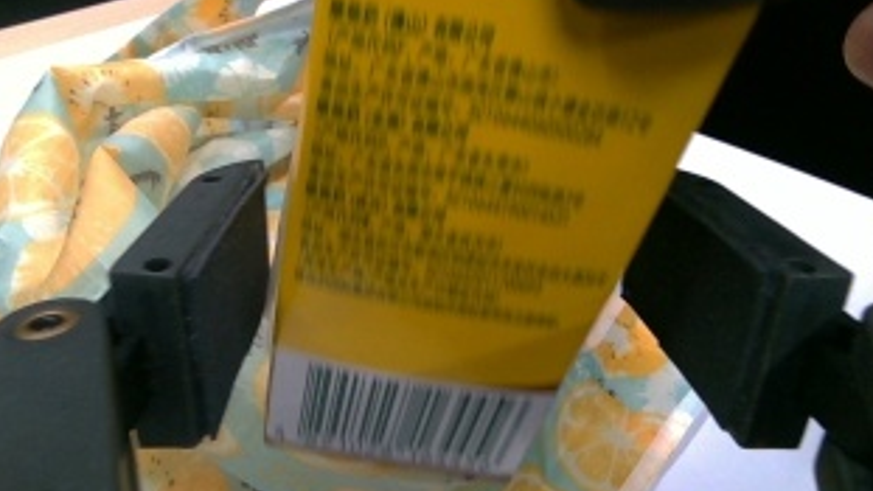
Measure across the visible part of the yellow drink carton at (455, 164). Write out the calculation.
Physical size ≈ 3.6 cm
Edges: (300, 142), (662, 194)
Size in the image = √((662 − 300)² + (194 − 142)²) = 366 px
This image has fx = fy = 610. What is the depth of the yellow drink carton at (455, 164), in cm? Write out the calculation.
Depth = focal length × physical size / size in the image = 610 × 3.6 / 366 = 6.0 cm
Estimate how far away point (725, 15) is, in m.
0.05
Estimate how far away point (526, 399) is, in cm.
7.5
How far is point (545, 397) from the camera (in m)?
0.07
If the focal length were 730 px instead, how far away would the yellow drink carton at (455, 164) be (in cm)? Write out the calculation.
Depth = focal length × physical size / size in the image = 730 × 3.6 / 366 = 7.2 cm
